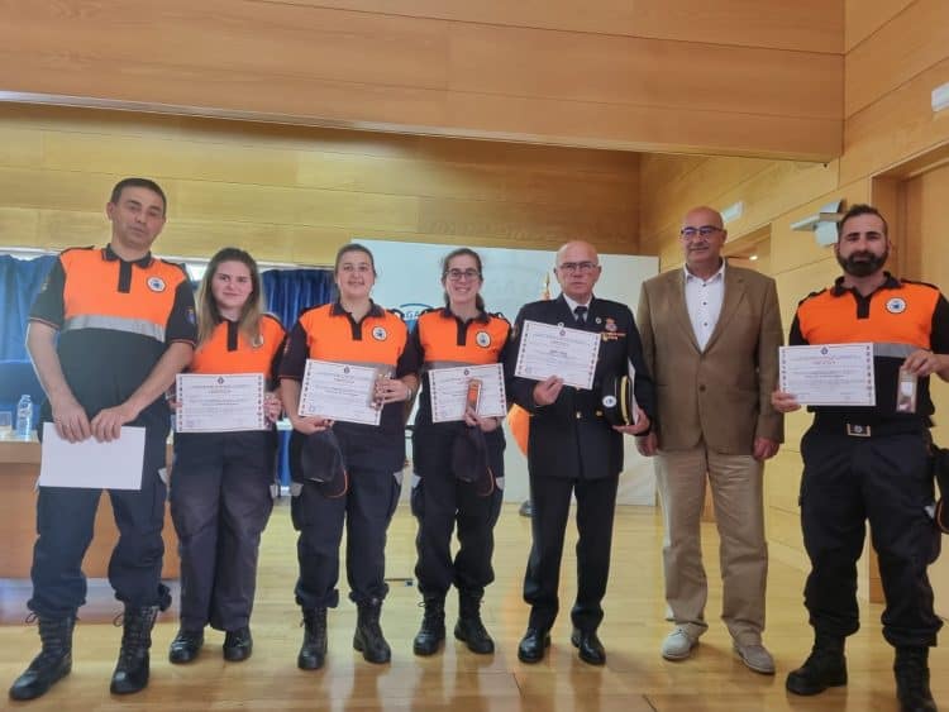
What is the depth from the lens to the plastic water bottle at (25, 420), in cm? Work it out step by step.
Edge pixels: (24, 394), (24, 440)
Real span across the line of sight ≈ 26.9 cm
Apparent span = 440 - 394 = 46 px
Focal length ≈ 690 px
Depth = focal length · real span / apparent span = 690 · 26.9 / 46 = 403.5 cm
